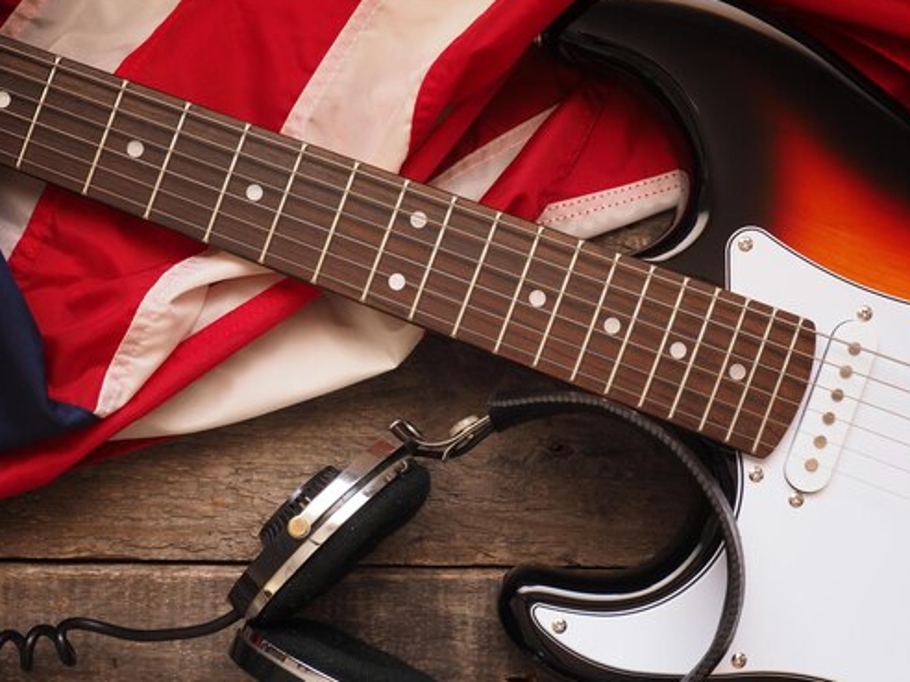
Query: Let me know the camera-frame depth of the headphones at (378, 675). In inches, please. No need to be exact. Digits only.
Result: 27
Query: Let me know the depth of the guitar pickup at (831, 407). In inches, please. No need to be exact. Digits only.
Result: 28
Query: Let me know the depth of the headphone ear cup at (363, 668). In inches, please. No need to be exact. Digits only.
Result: 27
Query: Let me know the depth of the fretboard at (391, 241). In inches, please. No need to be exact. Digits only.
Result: 28
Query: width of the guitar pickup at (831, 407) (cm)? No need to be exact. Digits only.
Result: 2
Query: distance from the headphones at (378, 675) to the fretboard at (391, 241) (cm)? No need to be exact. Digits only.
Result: 17
